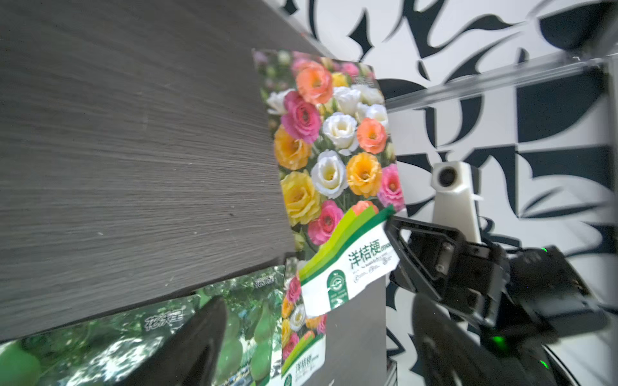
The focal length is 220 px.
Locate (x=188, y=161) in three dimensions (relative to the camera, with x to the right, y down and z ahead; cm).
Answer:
(-11.5, -2.1, 19.8)

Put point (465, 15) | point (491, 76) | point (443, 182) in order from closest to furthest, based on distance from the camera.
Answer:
point (443, 182) → point (465, 15) → point (491, 76)

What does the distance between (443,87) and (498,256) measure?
0.532m

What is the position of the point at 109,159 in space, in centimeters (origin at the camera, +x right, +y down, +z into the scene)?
(-14.9, -1.8, 15.6)

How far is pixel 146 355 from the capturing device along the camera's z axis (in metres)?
0.171

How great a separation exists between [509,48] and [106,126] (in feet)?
2.182

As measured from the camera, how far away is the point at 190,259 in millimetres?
199

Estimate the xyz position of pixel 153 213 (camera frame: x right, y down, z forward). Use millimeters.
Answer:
(-132, 21, 177)

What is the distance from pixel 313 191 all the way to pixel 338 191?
0.067 feet

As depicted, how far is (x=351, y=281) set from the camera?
0.532 ft

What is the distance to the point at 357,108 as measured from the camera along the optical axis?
170mm

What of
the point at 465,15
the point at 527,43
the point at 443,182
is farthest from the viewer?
the point at 527,43

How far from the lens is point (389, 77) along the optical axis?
1.749ft

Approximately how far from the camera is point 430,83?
1.846ft

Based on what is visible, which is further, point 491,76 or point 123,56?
point 491,76

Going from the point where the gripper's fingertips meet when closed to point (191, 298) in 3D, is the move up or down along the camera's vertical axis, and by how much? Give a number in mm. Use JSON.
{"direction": "down", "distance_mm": 45}

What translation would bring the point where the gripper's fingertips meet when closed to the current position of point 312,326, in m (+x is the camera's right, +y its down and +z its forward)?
(-0.004, 0.158, 0.246)

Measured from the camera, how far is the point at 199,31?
8.27 inches

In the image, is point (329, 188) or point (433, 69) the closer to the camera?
point (329, 188)

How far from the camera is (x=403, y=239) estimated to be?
17.6 centimetres

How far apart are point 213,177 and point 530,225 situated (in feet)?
2.182

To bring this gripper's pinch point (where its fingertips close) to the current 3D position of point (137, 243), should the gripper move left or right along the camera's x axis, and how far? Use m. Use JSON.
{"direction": "left", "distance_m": 0.138}

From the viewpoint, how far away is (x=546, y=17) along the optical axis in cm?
37.4

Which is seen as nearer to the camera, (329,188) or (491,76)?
(329,188)

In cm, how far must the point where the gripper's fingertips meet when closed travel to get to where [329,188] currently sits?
7.6

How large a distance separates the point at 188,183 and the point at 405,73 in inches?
20.80
